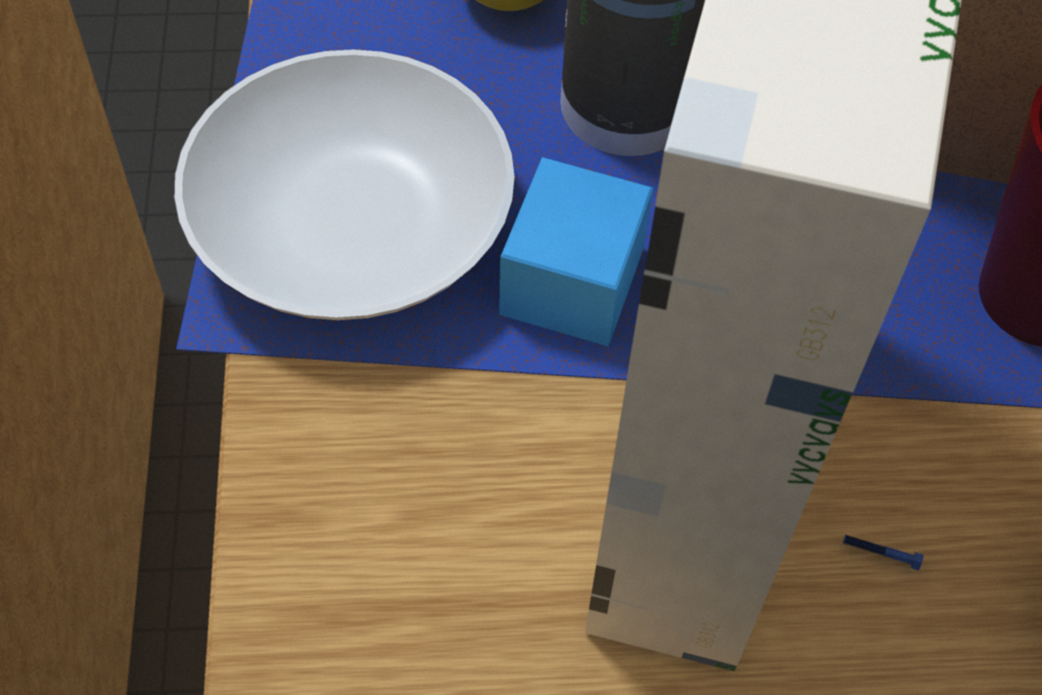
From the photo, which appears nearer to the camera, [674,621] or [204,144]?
[674,621]

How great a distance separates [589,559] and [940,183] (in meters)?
0.243

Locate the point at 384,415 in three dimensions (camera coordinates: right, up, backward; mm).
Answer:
(-55, -27, -598)

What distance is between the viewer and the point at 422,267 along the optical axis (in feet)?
2.059

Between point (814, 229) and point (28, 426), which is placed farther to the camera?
point (28, 426)

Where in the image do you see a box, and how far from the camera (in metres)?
[762,299], 0.349 metres

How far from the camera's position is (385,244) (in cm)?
63.6

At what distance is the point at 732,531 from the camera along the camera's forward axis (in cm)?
45.1

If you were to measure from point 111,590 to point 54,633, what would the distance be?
0.547 ft

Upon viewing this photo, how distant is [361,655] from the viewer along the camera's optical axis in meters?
0.545

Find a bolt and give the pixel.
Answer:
(886,551)

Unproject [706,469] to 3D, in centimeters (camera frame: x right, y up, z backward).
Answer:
(5.2, -3.4, -42.3)

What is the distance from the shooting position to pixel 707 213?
0.328 m

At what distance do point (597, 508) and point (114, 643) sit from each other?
2.303 feet

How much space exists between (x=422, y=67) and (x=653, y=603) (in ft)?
0.874

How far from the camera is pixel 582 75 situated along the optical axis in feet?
2.102

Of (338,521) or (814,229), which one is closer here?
(814,229)

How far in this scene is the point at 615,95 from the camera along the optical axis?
0.638 m

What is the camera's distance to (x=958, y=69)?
0.616 meters
